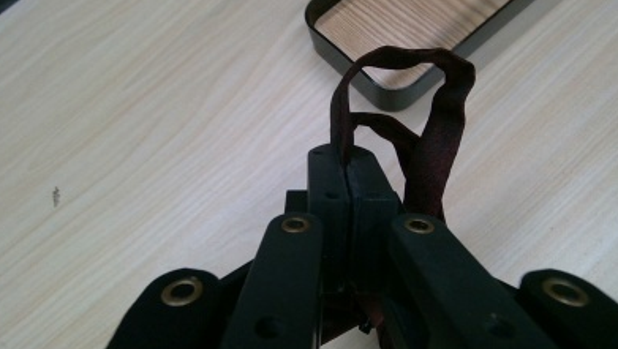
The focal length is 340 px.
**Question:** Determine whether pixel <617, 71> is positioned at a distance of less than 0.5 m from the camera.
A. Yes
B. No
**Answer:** A

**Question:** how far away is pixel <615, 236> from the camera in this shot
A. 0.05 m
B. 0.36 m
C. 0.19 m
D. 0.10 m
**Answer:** C

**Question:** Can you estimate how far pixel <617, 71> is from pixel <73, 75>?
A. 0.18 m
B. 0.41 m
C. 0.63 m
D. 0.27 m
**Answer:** B

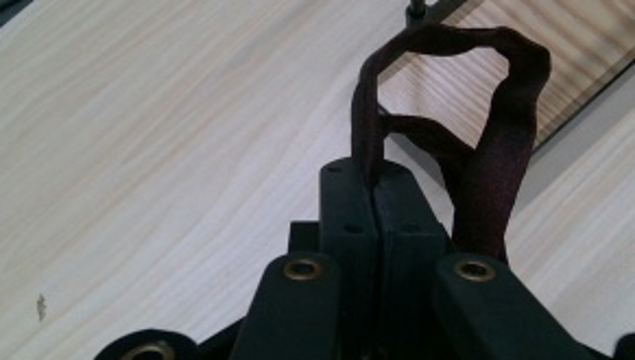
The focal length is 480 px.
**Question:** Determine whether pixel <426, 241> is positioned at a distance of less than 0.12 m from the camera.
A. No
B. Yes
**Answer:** B

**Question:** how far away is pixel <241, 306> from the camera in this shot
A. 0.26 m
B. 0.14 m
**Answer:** A

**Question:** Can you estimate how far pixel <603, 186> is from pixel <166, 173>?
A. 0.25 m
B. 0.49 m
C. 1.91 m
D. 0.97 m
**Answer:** A

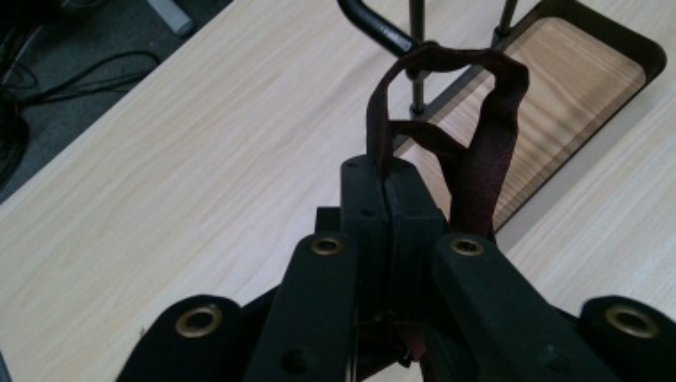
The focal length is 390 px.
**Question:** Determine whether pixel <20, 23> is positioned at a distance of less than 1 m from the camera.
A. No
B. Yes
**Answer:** A

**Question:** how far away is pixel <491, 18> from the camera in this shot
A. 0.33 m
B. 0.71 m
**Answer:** A

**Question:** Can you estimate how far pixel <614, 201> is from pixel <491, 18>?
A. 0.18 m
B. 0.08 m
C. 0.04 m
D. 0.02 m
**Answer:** A

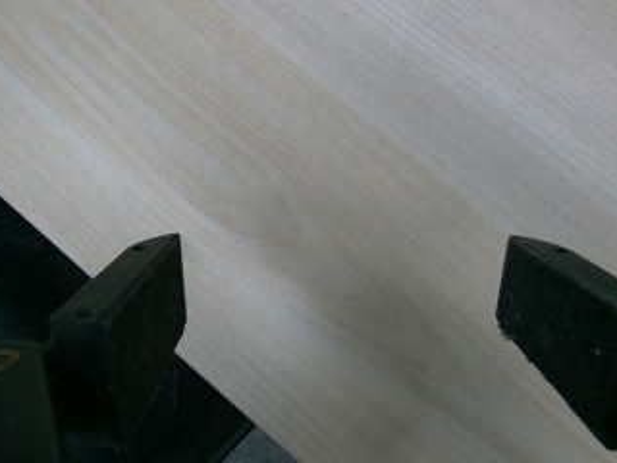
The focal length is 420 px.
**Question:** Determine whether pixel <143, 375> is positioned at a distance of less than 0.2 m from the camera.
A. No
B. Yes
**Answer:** B

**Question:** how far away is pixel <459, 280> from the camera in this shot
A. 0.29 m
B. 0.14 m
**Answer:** B

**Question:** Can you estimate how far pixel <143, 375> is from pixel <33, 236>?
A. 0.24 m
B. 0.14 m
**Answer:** B

